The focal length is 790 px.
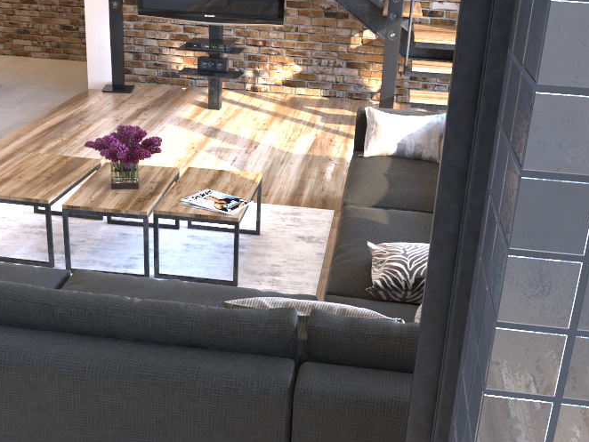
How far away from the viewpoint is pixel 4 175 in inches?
154

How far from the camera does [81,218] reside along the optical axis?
4.37 m

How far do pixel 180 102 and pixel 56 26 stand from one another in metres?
3.23

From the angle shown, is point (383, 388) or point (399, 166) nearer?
point (383, 388)

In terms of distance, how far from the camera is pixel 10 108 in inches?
285

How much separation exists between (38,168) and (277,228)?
130cm

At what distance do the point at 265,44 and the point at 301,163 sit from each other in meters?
2.22

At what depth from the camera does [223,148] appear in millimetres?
5761

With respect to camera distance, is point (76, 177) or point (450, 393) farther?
point (76, 177)

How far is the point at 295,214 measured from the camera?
4.59m

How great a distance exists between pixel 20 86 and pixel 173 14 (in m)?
2.51

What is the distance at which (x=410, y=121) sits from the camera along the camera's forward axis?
444 cm

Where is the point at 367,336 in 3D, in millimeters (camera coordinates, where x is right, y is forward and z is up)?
(188, 2023, -296)

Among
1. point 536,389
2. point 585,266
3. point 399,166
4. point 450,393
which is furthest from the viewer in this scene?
point 399,166

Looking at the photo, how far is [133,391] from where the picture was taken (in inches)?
79.1

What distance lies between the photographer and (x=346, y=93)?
292 inches

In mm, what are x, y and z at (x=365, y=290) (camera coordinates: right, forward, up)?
(266, 2975, -261)

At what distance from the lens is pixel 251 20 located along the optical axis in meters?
6.32

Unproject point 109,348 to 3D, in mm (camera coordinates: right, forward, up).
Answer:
(-484, 2064, -334)

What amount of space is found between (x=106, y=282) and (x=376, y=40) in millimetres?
4927

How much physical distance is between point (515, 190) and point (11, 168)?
3.90 m

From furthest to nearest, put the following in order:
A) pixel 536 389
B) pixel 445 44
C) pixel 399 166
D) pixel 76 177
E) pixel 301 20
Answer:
pixel 301 20, pixel 445 44, pixel 399 166, pixel 76 177, pixel 536 389

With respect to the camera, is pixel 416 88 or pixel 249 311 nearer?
pixel 249 311
